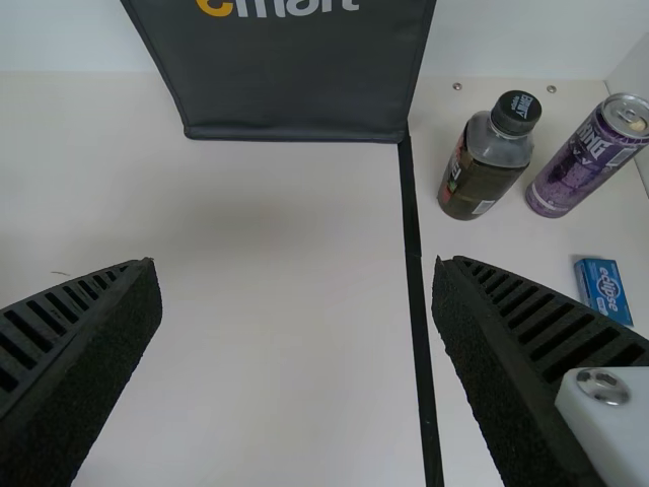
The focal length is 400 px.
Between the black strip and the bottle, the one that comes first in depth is the bottle.
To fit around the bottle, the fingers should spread 69 mm.
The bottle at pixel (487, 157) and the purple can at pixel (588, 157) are 109 mm apart.
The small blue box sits 436 mm from the camera.
